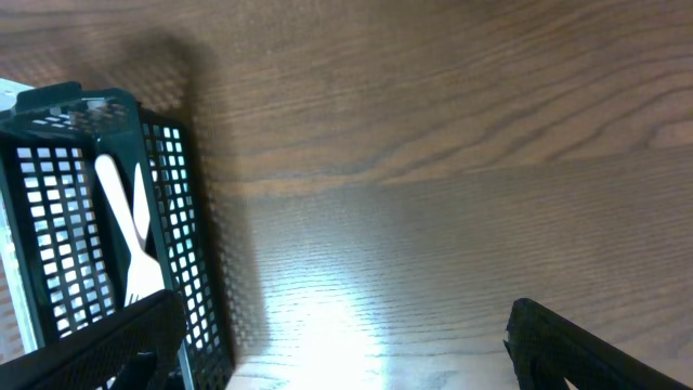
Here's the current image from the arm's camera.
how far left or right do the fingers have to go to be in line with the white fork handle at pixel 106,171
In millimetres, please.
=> Left: 233 mm.
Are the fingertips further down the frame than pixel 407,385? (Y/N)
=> N.
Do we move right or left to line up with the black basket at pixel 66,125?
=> Left.
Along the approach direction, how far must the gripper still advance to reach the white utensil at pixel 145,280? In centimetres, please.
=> About 19.8 cm.
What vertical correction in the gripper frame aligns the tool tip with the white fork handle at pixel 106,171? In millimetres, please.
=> Down: 51 mm.
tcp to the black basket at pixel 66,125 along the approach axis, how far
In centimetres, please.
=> About 21.8 cm.
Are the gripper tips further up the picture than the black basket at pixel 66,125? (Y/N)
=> N.
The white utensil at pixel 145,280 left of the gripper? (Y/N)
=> Y.
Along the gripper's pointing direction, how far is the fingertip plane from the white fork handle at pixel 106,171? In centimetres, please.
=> About 24.5 cm.
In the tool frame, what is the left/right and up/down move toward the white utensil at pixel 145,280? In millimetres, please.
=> Left: 192 mm / down: 144 mm.
